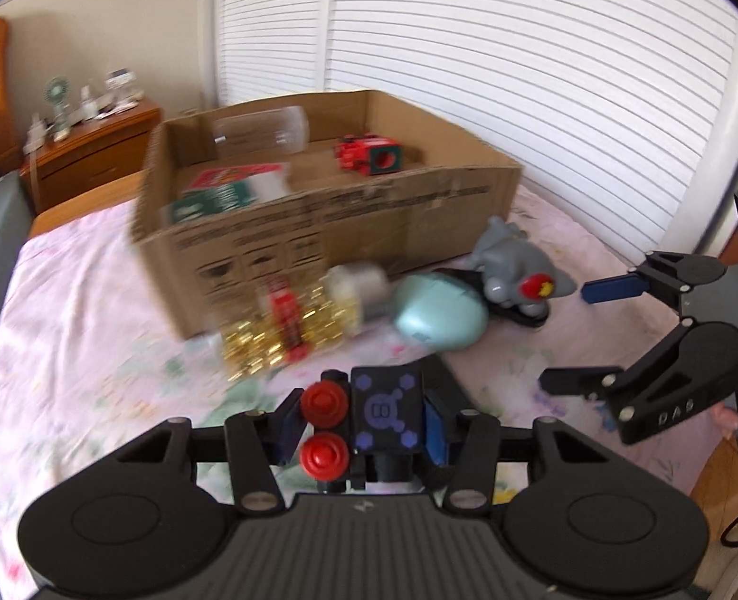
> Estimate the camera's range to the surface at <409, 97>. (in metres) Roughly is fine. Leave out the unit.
0.58
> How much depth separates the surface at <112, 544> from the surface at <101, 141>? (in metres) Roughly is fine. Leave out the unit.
0.68
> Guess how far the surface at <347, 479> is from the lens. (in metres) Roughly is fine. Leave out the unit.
0.12
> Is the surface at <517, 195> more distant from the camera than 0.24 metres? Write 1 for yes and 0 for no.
1
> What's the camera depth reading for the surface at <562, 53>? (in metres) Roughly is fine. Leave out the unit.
0.35
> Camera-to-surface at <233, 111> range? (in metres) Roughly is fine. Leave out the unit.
0.32
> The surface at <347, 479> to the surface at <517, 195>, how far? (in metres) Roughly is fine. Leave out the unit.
0.34
